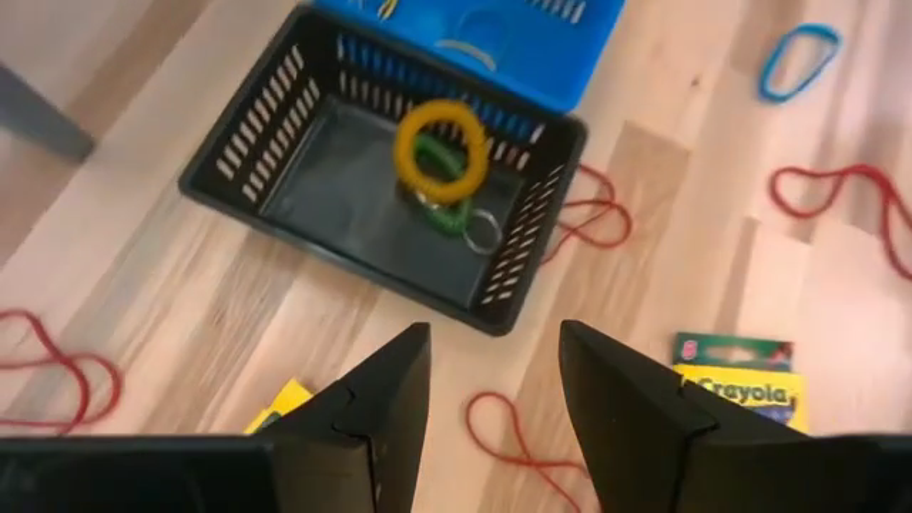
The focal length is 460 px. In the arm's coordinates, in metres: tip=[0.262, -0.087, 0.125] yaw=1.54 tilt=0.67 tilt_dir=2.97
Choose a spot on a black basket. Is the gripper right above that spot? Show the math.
Black basket: at (289, 170)
Spot straight below the gripper: (449, 378)
Gap right in the picture ~ -0.090 m
Gap up in the picture ~ 0.110 m
Picture right, in the arm's axes = (cos(yaw), sin(yaw)) = (cos(1.54), sin(1.54)) = (0.031, 1.000)
Picture up, in the arm's axes = (-sin(yaw), cos(yaw)) = (-1.000, 0.031)
Move = gap right * picture right + gap up * picture up = -0.090 * (0.031, 1.000) + 0.110 * (-1.000, 0.031) = (-0.113, -0.087) m
Target = tip + move = (0.262, -0.087) + (-0.113, -0.087) = (0.149, -0.174) m
Distance to move = sqrt((-0.113)**2 + (-0.087)**2) = 0.143 m
Lined up (within 0.02 m)? 0.143 >= 0.02, so no
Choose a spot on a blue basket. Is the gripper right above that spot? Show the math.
Blue basket: at (527, 43)
Spot straight below the gripper: (449, 378)
Gap right in the picture ~ 0.047 m
Gap up in the picture ~ 0.206 m
Picture right, in the arm's axes = (cos(yaw), sin(yaw)) = (cos(1.54), sin(1.54)) = (0.031, 1.000)
Picture up, in the arm's axes = (-sin(yaw), cos(yaw)) = (-1.000, 0.031)
Move = gap right * picture right + gap up * picture up = 0.047 * (0.031, 1.000) + 0.206 * (-1.000, 0.031) = (-0.205, 0.053) m
Target = tip + move = (0.262, -0.087) + (-0.205, 0.053) = (0.057, -0.034) m
Distance to move = sqrt((-0.205)**2 + 0.053**2) = 0.212 m
Lined up (within 0.02 m)? 0.212 >= 0.02, so no
